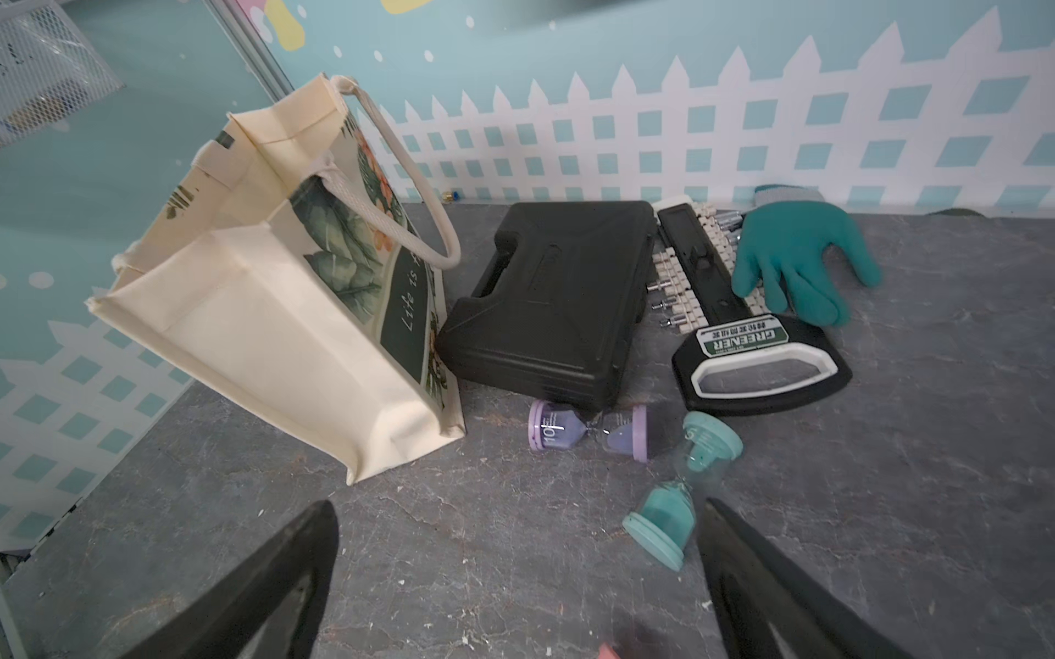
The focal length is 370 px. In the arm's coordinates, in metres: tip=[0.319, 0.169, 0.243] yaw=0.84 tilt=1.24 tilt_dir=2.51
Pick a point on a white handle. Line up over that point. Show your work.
White handle: at (335, 182)
Going straight down, the gripper lands at: (615, 636)
Gap right in the picture ≈ -0.120 m
Gap up in the picture ≈ 0.197 m
Picture right, in the arm's axes = (cos(yaw), sin(yaw)) = (cos(0.84), sin(0.84)) = (0.667, 0.745)
Picture up, in the arm's axes = (-sin(yaw), cos(yaw)) = (-0.745, 0.667)
Move = gap right · picture right + gap up · picture up = -0.120 · (0.667, 0.745) + 0.197 · (-0.745, 0.667) = (-0.227, 0.042) m
Target = tip + move = (0.319, 0.169) + (-0.227, 0.042) = (0.092, 0.211) m
Distance to move = √((-0.227)² + 0.042²) = 0.231 m
Lined up already (within 0.02 m)? 0.231 ≥ 0.02, so no
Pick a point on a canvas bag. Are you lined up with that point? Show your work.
Canvas bag: at (280, 284)
Going straight down, the gripper lands at: (615, 636)
Gap right in the picture ≈ -0.175 m
Gap up in the picture ≈ 0.159 m
Picture right, in the arm's axes = (cos(yaw), sin(yaw)) = (cos(0.84), sin(0.84)) = (0.667, 0.745)
Picture up, in the arm's axes = (-sin(yaw), cos(yaw)) = (-0.745, 0.667)
Move = gap right · picture right + gap up · picture up = -0.175 · (0.667, 0.745) + 0.159 · (-0.745, 0.667) = (-0.235, -0.024) m
Target = tip + move = (0.319, 0.169) + (-0.235, -0.024) = (0.084, 0.145) m
Distance to move = √((-0.235)² + (-0.024)²) = 0.236 m
Lined up (within 0.02 m)? 0.236 ≥ 0.02, so no
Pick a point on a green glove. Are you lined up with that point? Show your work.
Green glove: at (789, 232)
Going straight down, the gripper lands at: (615, 636)
Gap right in the picture ≈ 0.234 m
Gap up in the picture ≈ 0.299 m
Picture right, in the arm's axes = (cos(yaw), sin(yaw)) = (cos(0.84), sin(0.84)) = (0.667, 0.745)
Picture up, in the arm's axes = (-sin(yaw), cos(yaw)) = (-0.745, 0.667)
Move = gap right · picture right + gap up · picture up = 0.234 · (0.667, 0.745) + 0.299 · (-0.745, 0.667) = (-0.067, 0.374) m
Target = tip + move = (0.319, 0.169) + (-0.067, 0.374) = (0.252, 0.543) m
Distance to move = √((-0.067)² + 0.374²) = 0.380 m
Lined up (within 0.02 m)? 0.380 ≥ 0.02, so no
